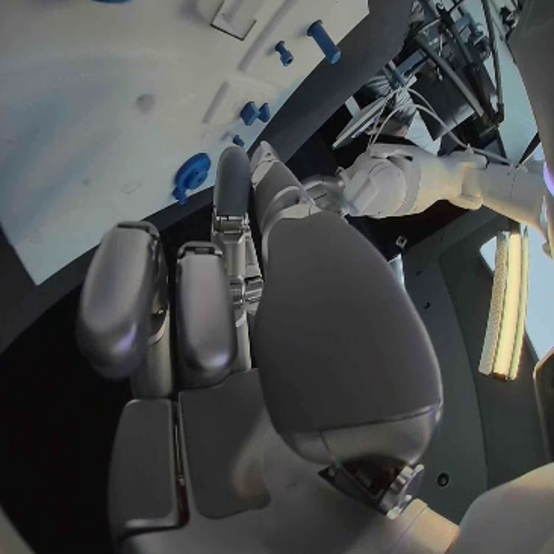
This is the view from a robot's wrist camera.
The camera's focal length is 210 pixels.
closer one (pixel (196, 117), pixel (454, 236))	pixel (196, 117)
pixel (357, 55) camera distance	29 cm
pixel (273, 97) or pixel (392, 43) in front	pixel (273, 97)
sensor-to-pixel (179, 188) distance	27 cm
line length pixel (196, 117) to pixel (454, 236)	315 cm
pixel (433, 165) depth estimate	29 cm
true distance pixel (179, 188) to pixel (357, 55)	41 cm
